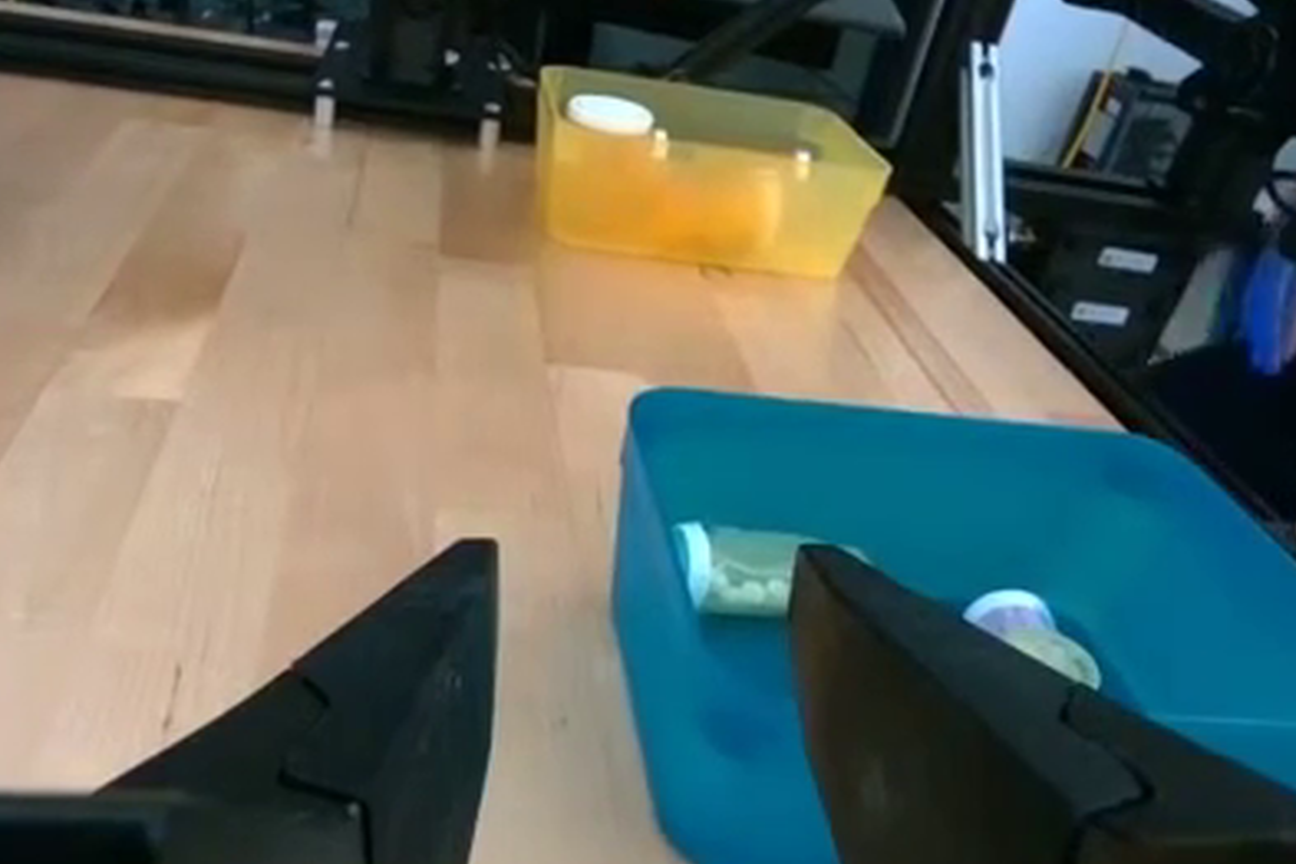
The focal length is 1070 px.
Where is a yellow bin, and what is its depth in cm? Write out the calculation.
Pixel: (697, 173)
Endpoints: (541, 152), (877, 200)
Apparent size = sqrt((877 - 541)**2 + (200 - 152)**2) = 339 px
True size ~ 18.4 cm
Depth = focal length * true size / apparent size = 1070 * 18.4 / 339 = 58.1 cm
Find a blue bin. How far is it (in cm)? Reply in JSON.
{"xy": [1080, 516], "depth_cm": 35.6}
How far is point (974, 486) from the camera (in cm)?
34.9
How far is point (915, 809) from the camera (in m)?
0.077
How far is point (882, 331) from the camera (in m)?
0.556
